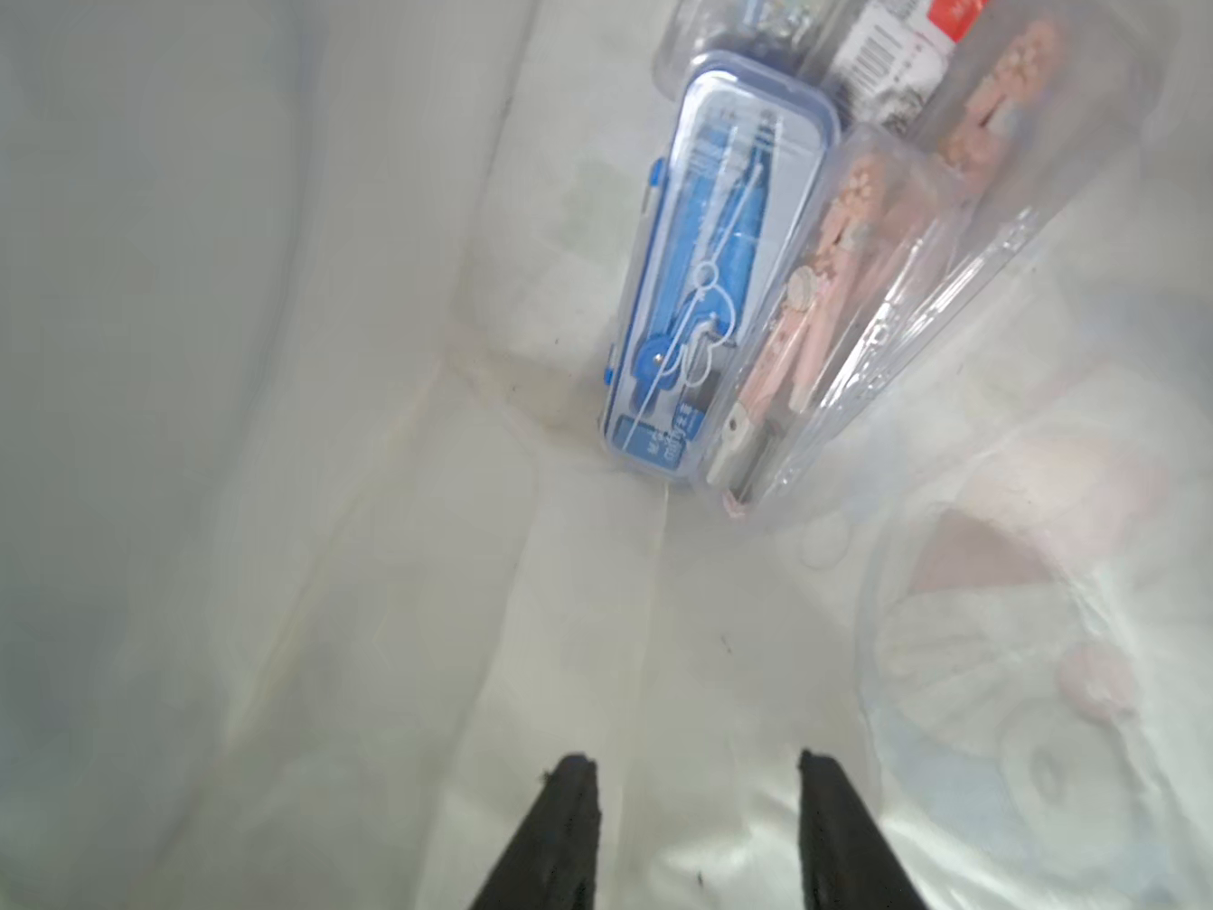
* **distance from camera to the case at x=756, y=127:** 6.8 in.
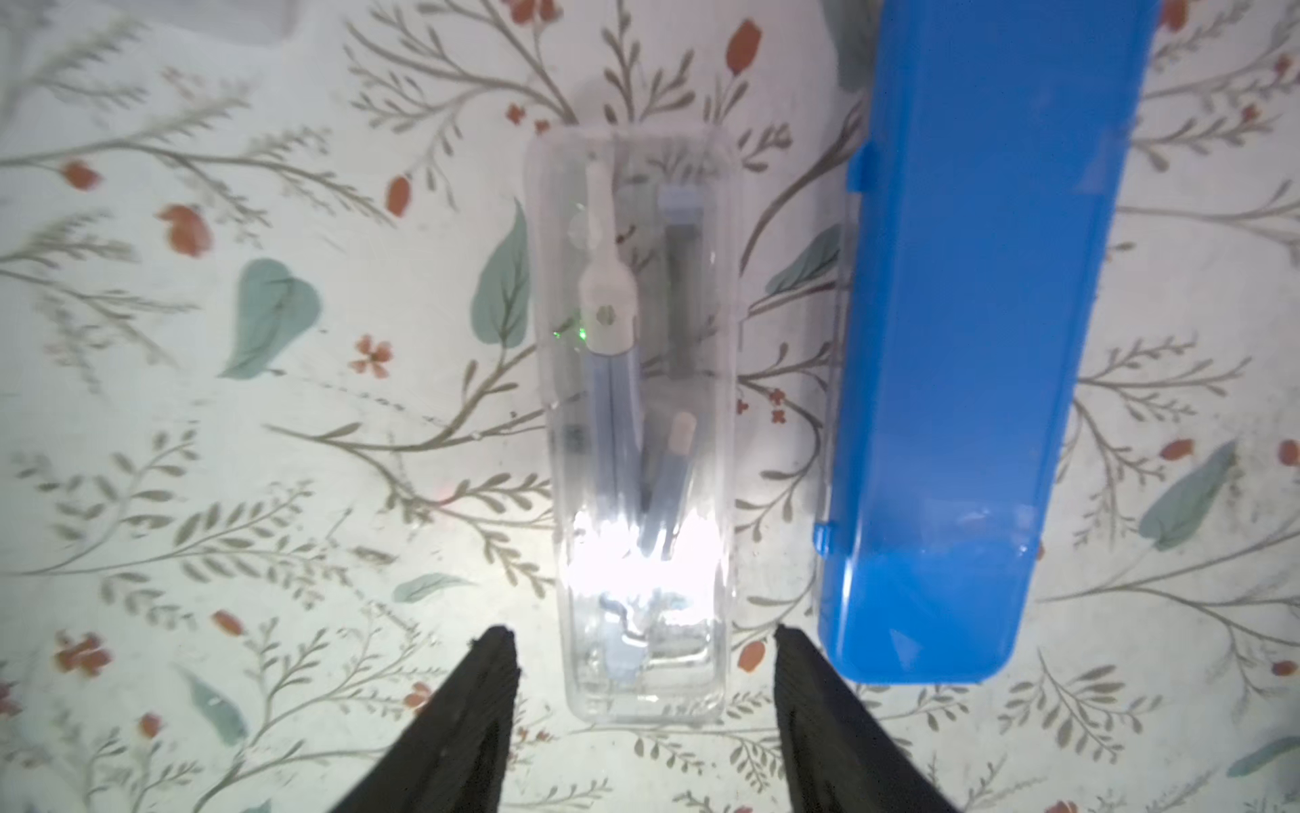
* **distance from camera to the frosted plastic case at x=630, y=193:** 4.3 in.
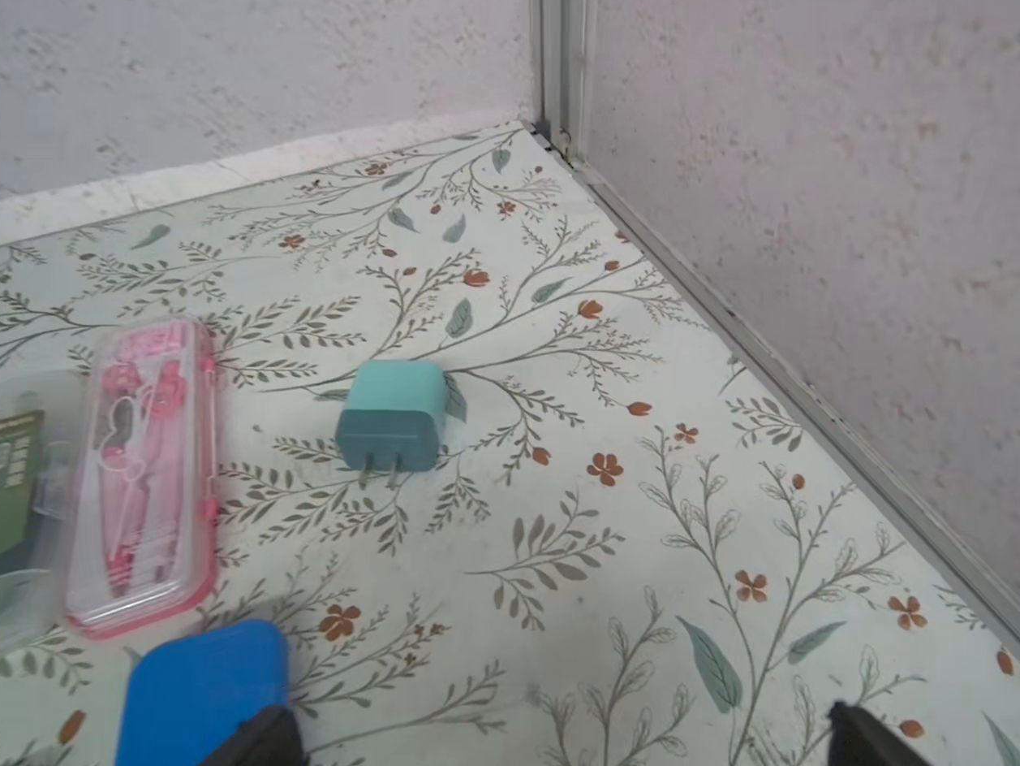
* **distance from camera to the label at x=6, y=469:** 9.3 in.
